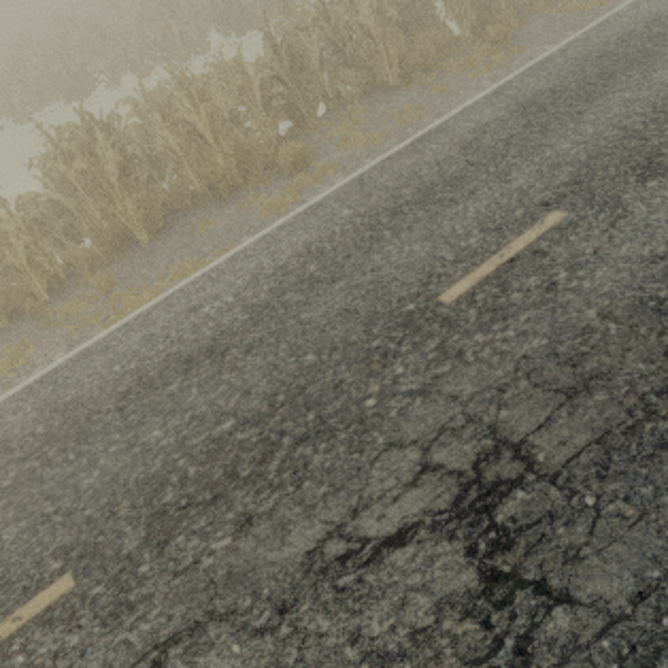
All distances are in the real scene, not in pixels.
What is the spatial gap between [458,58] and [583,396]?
9706 millimetres

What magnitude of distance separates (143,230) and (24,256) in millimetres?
1763

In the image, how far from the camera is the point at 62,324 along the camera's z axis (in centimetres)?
960

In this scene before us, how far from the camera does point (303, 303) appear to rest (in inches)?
296

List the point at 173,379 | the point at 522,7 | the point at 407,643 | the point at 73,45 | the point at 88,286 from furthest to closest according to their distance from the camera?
1. the point at 73,45
2. the point at 522,7
3. the point at 88,286
4. the point at 173,379
5. the point at 407,643

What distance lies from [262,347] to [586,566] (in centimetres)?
398

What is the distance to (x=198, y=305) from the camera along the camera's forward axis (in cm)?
834

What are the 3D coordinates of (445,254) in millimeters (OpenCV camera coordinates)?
(1209, -823, 7345)

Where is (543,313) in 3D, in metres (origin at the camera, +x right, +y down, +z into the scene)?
(1.88, -0.16, 6.05)

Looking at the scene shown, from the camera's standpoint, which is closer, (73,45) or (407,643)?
(407,643)

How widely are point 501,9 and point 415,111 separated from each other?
3766 mm

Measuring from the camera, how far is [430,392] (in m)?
5.71

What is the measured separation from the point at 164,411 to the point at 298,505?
84.6 inches

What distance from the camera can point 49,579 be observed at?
5.38 meters

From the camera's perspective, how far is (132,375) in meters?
7.51

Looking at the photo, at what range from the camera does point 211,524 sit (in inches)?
209

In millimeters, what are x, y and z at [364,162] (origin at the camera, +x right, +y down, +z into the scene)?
(493, -2549, 10612)

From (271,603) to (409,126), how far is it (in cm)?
860

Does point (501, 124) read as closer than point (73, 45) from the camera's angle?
Yes

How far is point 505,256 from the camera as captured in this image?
6.94 metres

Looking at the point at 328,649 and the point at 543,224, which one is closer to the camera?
the point at 328,649

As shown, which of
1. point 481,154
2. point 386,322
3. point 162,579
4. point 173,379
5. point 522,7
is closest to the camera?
point 162,579

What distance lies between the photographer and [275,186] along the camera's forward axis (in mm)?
11073
